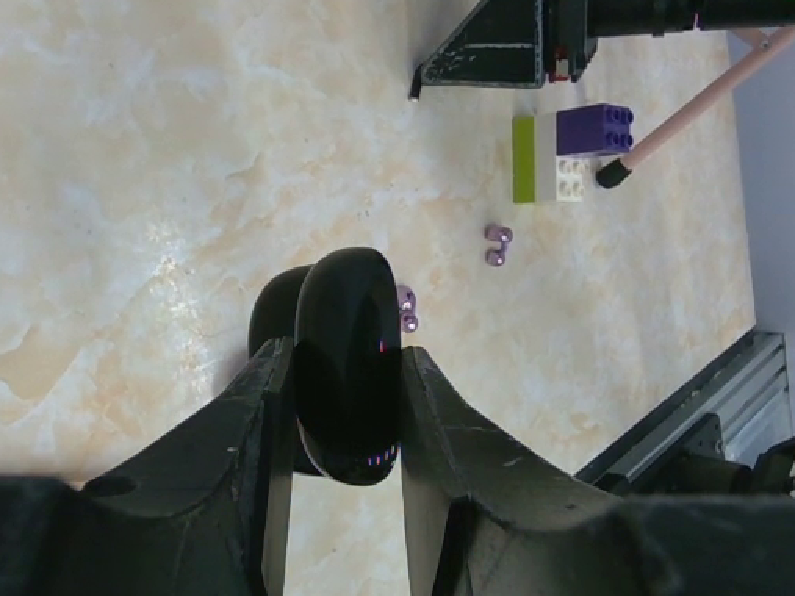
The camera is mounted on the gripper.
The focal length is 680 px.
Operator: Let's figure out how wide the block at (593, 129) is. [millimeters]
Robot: about 34 mm
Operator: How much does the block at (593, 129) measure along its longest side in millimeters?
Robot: about 50 mm
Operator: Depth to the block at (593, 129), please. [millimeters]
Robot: about 458 mm
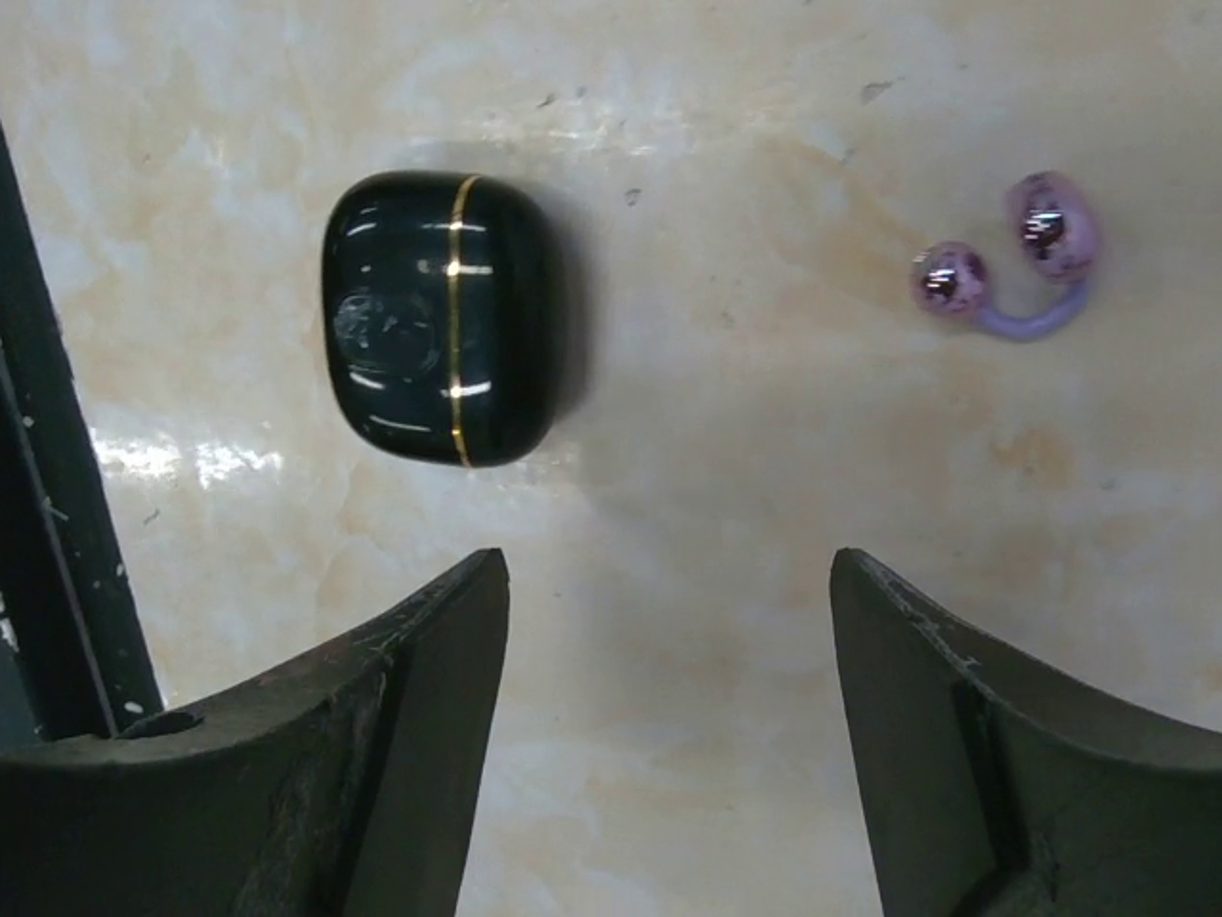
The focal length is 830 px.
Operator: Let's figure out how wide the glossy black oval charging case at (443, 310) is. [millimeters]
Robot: about 42 mm
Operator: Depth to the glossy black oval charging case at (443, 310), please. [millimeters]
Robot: about 143 mm
